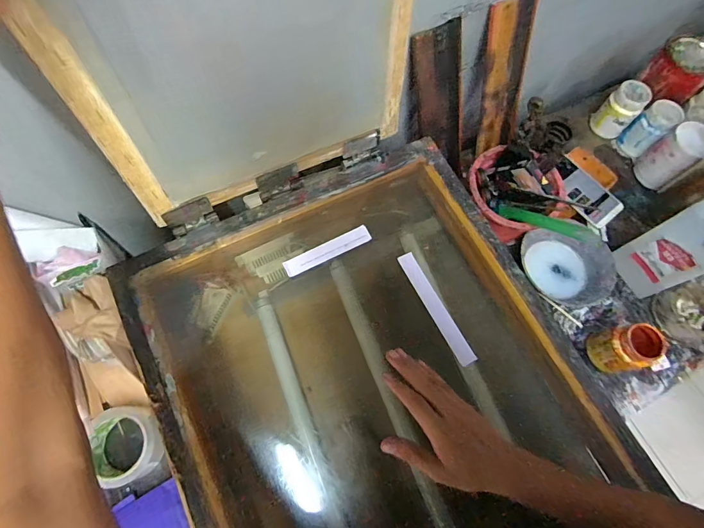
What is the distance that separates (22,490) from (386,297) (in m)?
0.517

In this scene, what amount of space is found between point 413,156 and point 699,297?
55.7 cm

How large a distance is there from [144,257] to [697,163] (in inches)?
35.93

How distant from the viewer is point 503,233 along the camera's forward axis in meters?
0.633

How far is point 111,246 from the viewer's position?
633 mm

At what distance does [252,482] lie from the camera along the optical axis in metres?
0.541

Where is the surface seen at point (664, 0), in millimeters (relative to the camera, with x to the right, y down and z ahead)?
(686, -578, 863)

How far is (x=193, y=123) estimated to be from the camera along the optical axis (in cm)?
41.9

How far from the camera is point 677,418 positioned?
1459 mm

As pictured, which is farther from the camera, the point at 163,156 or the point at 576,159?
the point at 576,159

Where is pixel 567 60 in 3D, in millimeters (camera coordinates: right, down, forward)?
(547, -517, 999)

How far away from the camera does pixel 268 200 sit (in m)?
0.565

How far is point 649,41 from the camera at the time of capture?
0.951 meters

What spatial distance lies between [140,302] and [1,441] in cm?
33.7

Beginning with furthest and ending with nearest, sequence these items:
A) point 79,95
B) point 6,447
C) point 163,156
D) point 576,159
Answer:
point 576,159
point 163,156
point 79,95
point 6,447

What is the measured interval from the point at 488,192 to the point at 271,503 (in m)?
0.552

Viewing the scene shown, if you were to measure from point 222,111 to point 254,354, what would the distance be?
1.451 feet

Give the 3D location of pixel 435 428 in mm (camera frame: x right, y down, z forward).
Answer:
(90, 179, 427)

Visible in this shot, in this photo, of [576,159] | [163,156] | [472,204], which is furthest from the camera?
[576,159]

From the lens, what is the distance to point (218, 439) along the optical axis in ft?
1.803

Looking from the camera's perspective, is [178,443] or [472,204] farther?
[472,204]

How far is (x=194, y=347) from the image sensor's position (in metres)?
0.582

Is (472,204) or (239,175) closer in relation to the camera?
(239,175)
